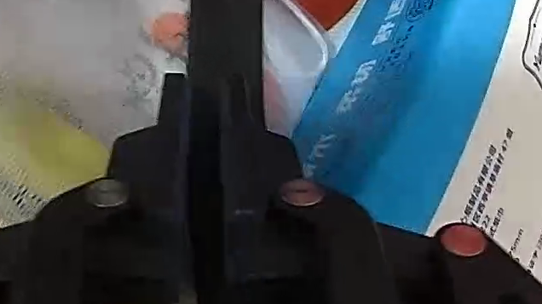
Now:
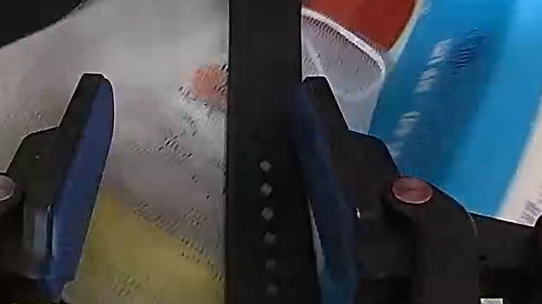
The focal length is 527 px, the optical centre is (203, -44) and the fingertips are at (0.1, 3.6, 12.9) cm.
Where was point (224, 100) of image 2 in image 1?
[185, 48]
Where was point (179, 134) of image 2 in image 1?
[137, 76]
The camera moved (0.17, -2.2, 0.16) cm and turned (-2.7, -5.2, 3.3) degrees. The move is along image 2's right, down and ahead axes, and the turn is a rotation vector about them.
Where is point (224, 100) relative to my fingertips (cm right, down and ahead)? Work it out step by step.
Same point in image 1: (185, 48)
Lens distortion: small
Corrected for the turn = (185, 48) rotated by (2.7, 5.2, -3.3) degrees = (237, 22)
Shift in y = 22 − 100 = -78 px
Pixels from centre = 22 − (-44) = 66 px
Depth = (focal length × move down − pixels from centre × move ahead) / shift = (527 × (-2.2) − 66 × 0.16) / (-78) = (-1159.4 − 10.56) / (-78) = -1169.96 / (-78) = 15.0 cm
Right of the camera = (x − centre x) × depth / focal length = (224 − 203) × 15.0 / 527 = 0.6 cm
Down from the camera = (y − centre y) × depth / focal length = (100 − (-44)) × 15.0 / 527 = 4.1 cm
Offset = (right, down, depth) − fingertips = (0.6, 4.1, 15.0) − (0.1, 3.6, 12.9) = (0.5, 0.5, 2.1) cm
Would the fingertips close on that exact spot? no
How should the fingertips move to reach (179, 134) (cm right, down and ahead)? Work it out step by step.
Same point in image 1: (137, 76)
Lens distortion: small
Corrected for the turn = (137, 76) rotated by (2.7, 5.2, -3.3) degrees = (192, 52)
Shift in y = 52 − 134 = -82 px
Pixels from centre = 52 − (-44) = 96 px
Depth = (focal length × move down − pixels from centre × move ahead) / shift = (527 × (-2.2) − 96 × 0.16) / (-82) = (-1159.4 − 15.36) / (-82) = -1174.76 / (-82) = 14.3 cm
Right of the camera ≈ -0.7 cm
Down from the camera ≈ 5.1 cm
Offset = (right, down, depth) − fingertips = (-0.7, 5.1, 14.3) − (0.1, 3.6, 12.9) = (-0.8, 1.5, 1.4) cm
Would the fingertips close on that exact spot? maybe
